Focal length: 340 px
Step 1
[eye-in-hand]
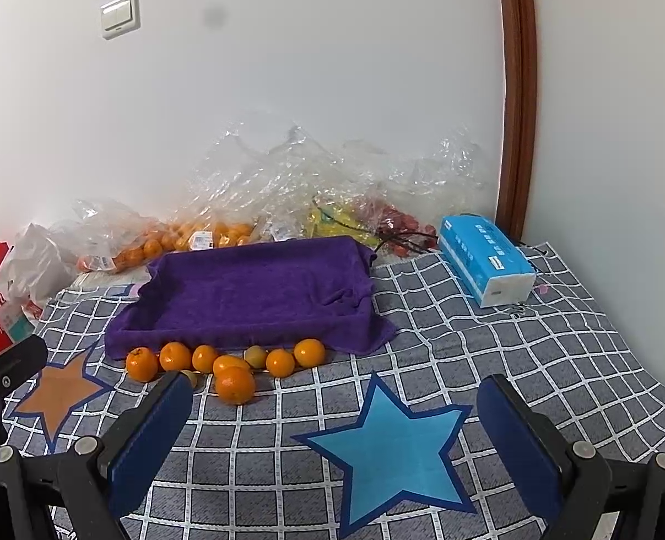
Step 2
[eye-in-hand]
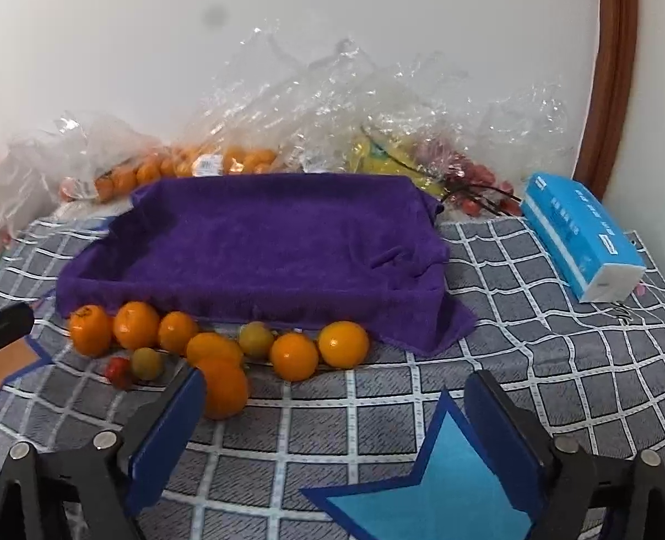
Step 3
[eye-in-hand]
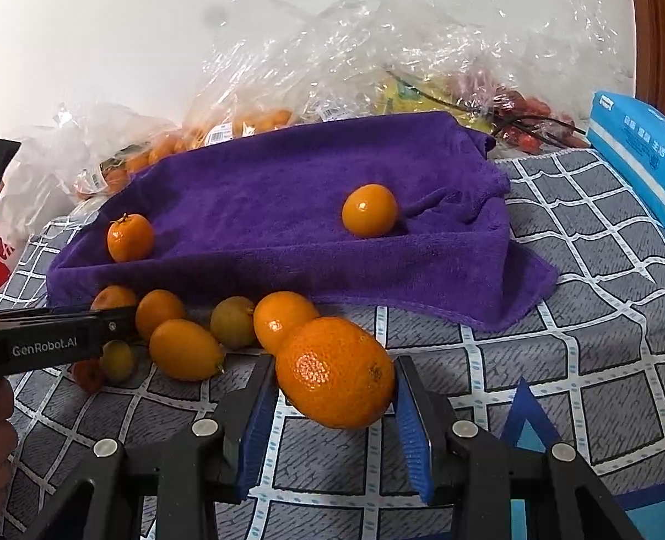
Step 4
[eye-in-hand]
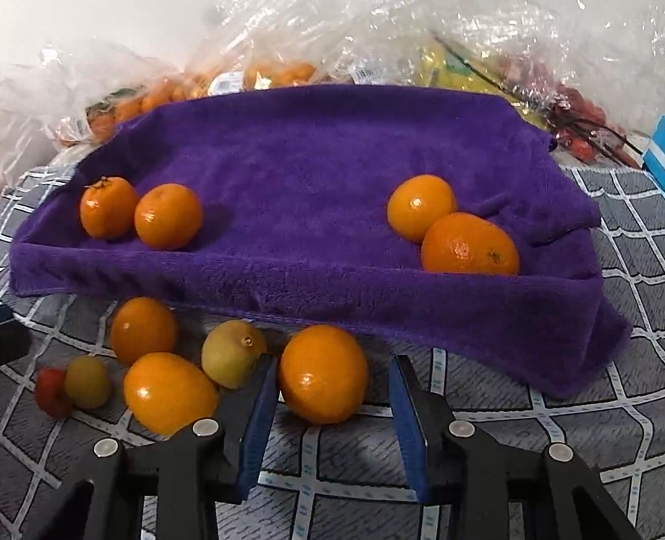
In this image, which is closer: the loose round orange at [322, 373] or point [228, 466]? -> Point [228, 466]
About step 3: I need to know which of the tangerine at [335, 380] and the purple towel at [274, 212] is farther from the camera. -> The purple towel
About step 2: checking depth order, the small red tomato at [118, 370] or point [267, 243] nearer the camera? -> The small red tomato at [118, 370]
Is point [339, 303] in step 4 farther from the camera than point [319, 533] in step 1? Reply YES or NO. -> NO
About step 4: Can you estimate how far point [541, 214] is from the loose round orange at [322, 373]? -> 0.13 m
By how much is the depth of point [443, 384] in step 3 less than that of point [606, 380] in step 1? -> 0.17 m
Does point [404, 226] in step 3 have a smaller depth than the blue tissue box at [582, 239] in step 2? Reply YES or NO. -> YES
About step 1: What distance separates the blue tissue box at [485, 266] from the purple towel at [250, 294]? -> 0.33 m
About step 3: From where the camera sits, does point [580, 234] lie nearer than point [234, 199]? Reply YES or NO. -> YES
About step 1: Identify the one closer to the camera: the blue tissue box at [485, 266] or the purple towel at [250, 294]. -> The blue tissue box
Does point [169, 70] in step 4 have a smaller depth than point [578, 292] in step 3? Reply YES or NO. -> NO
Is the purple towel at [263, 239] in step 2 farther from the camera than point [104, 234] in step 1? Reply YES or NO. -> NO
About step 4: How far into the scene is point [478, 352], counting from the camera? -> 0.12 m
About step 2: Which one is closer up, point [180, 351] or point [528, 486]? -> Point [528, 486]
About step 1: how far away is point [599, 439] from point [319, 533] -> 0.28 m
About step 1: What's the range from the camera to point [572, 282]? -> 0.47 m
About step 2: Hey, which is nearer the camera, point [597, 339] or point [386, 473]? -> Point [386, 473]
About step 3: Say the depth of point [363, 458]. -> 0.12 m
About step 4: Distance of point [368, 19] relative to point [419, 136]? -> 0.16 m
